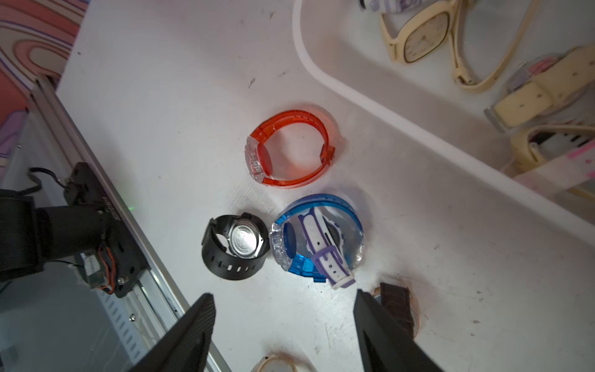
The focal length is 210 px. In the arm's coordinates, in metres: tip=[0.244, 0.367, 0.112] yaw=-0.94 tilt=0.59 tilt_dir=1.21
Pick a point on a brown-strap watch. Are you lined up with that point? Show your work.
Brown-strap watch: at (395, 299)
Where the gripper would land: (316, 265)
Offset right in the picture: about 0.052 m
Offset up in the picture: about -0.023 m
Picture right, in the arm's axes = (cos(yaw), sin(yaw)) = (cos(-0.94), sin(-0.94)) = (0.590, -0.808)
Picture up, in the arm's axes = (-sin(yaw), cos(yaw)) = (0.808, 0.590)
Move = offset right * picture right + offset up * picture up = 0.052 * (0.590, -0.808) + (-0.023) * (0.808, 0.590) = (0.012, -0.056) m
New position = tip + move = (0.244, 0.367) + (0.012, -0.056) = (0.256, 0.311) m
Distance to move = sqrt(0.012^2 + (-0.056)^2) = 0.057 m
Lined up (within 0.02 m)? 0.057 >= 0.02, so no
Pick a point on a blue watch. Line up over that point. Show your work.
Blue watch: at (299, 263)
Where the gripper would land: (316, 265)
Offset right in the picture: about -0.019 m
Offset up in the picture: about -0.008 m
Picture right, in the arm's axes = (cos(yaw), sin(yaw)) = (cos(-0.94), sin(-0.94)) = (0.590, -0.808)
Picture up, in the arm's axes = (-sin(yaw), cos(yaw)) = (0.808, 0.590)
Move = offset right * picture right + offset up * picture up = -0.019 * (0.590, -0.808) + (-0.008) * (0.808, 0.590) = (-0.018, 0.011) m
New position = tip + move = (0.244, 0.367) + (-0.018, 0.011) = (0.226, 0.378) m
Distance to move = sqrt((-0.018)^2 + 0.011^2) = 0.021 m
Already lined up (within 0.02 m)? 0.021 >= 0.02, so no
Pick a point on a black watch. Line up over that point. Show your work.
Black watch: at (236, 247)
Where the gripper would land: (316, 265)
Offset right in the picture: about -0.082 m
Offset up in the picture: about -0.002 m
Picture right, in the arm's axes = (cos(yaw), sin(yaw)) = (cos(-0.94), sin(-0.94)) = (0.590, -0.808)
Picture up, in the arm's axes = (-sin(yaw), cos(yaw)) = (0.808, 0.590)
Move = offset right * picture right + offset up * picture up = -0.082 * (0.590, -0.808) + (-0.002) * (0.808, 0.590) = (-0.050, 0.065) m
New position = tip + move = (0.244, 0.367) + (-0.050, 0.065) = (0.194, 0.432) m
Distance to move = sqrt((-0.050)^2 + 0.065^2) = 0.082 m
Already lined up (within 0.02 m)? 0.082 >= 0.02, so no
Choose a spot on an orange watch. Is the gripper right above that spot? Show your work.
Orange watch: at (257, 158)
Where the gripper would land: (316, 265)
Offset right in the picture: about -0.055 m
Offset up in the picture: about 0.074 m
Picture right, in the arm's axes = (cos(yaw), sin(yaw)) = (cos(-0.94), sin(-0.94)) = (0.590, -0.808)
Picture up, in the arm's axes = (-sin(yaw), cos(yaw)) = (0.808, 0.590)
Move = offset right * picture right + offset up * picture up = -0.055 * (0.590, -0.808) + 0.074 * (0.808, 0.590) = (0.027, 0.088) m
New position = tip + move = (0.244, 0.367) + (0.027, 0.088) = (0.271, 0.455) m
Distance to move = sqrt(0.027^2 + 0.088^2) = 0.092 m
Lined up (within 0.02 m)? 0.092 >= 0.02, so no
